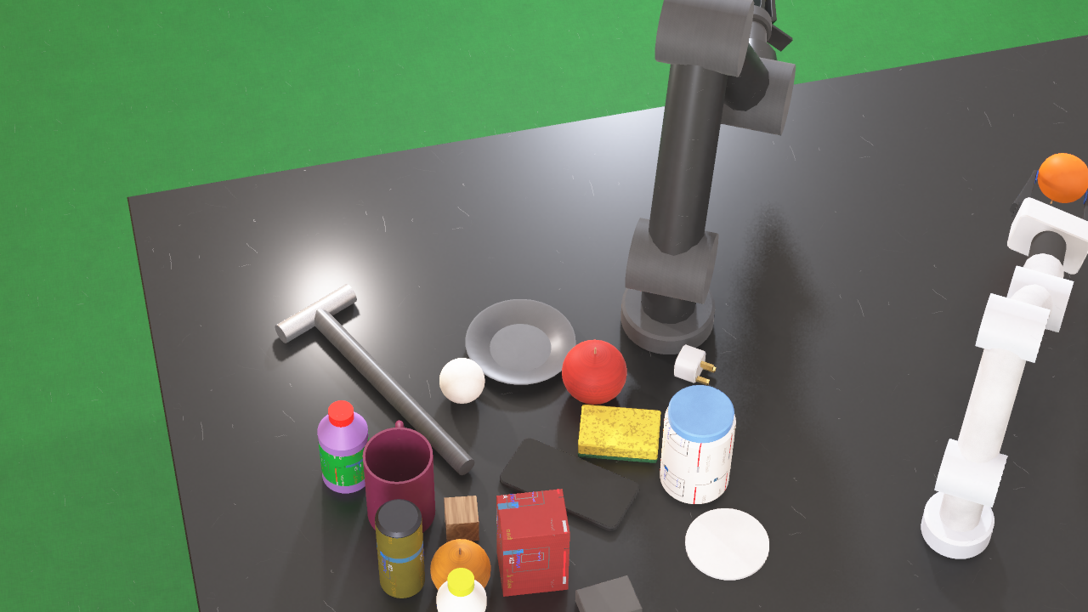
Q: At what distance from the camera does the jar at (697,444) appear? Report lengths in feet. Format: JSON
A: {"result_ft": 8.6}
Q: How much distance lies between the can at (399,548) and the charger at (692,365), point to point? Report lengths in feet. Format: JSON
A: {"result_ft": 1.6}
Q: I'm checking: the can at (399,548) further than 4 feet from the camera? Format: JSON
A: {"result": true}
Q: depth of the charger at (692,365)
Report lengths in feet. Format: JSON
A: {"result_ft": 9.2}
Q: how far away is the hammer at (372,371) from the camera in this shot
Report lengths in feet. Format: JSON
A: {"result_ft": 9.2}
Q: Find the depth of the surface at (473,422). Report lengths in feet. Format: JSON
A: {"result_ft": 9.1}
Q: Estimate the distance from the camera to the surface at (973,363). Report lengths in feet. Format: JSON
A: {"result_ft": 9.4}
